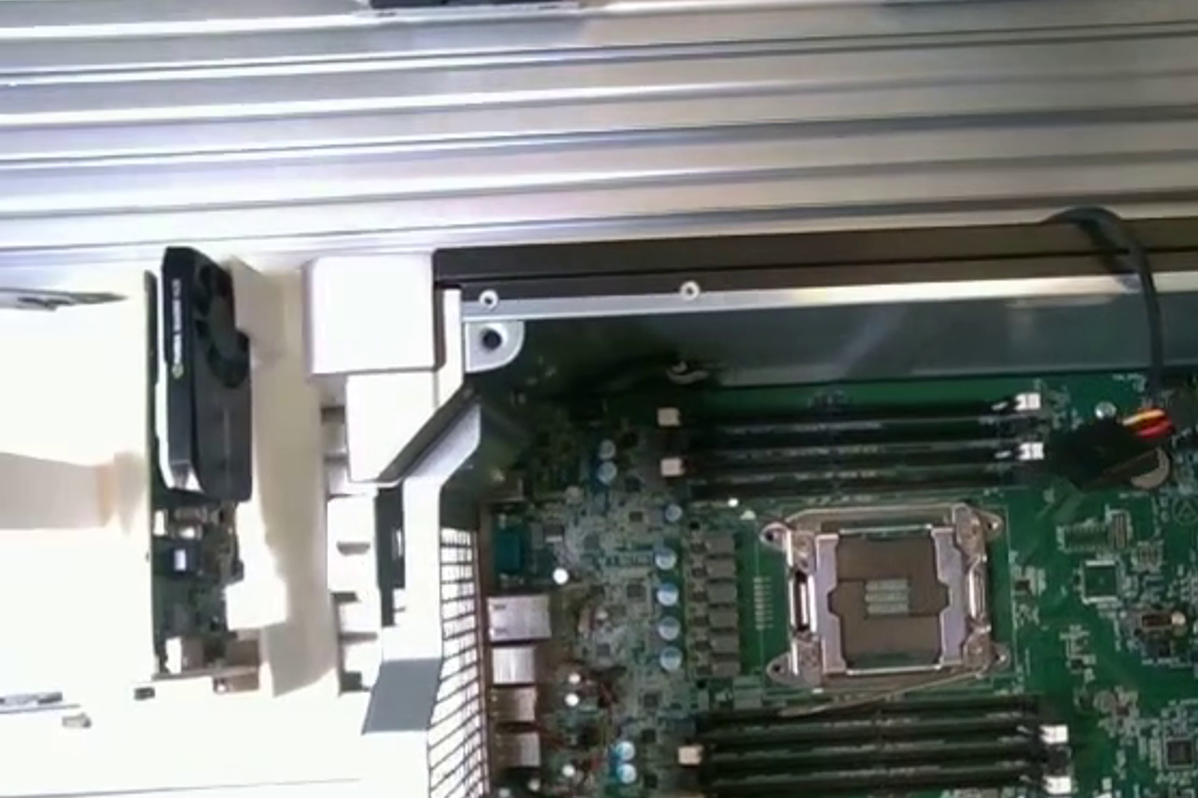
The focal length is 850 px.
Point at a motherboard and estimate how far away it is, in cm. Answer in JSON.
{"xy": [830, 607], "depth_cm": 35.7}
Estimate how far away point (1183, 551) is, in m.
0.361
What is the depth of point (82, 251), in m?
0.384
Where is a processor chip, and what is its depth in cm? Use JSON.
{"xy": [888, 581], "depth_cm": 35.9}
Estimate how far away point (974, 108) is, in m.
0.382
